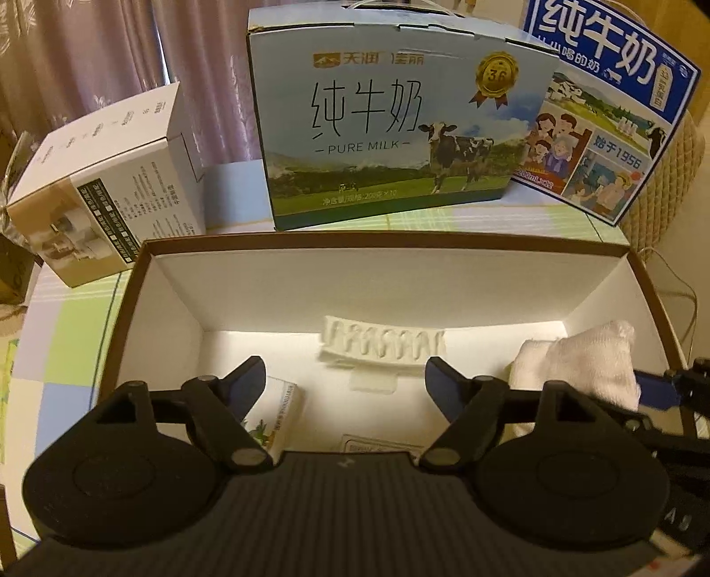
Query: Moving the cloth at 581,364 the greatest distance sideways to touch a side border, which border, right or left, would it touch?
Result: Left
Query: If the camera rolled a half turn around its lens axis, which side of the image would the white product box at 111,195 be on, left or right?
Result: Right
